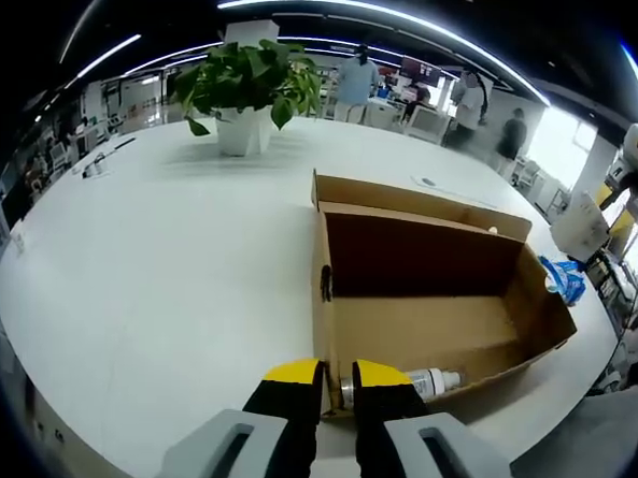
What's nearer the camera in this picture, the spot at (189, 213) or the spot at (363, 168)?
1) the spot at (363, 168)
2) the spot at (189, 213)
2
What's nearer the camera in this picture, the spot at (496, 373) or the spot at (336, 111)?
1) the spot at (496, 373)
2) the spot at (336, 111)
1
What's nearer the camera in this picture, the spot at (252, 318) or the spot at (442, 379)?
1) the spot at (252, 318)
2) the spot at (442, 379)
2
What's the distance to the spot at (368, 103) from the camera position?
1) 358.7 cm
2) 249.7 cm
2
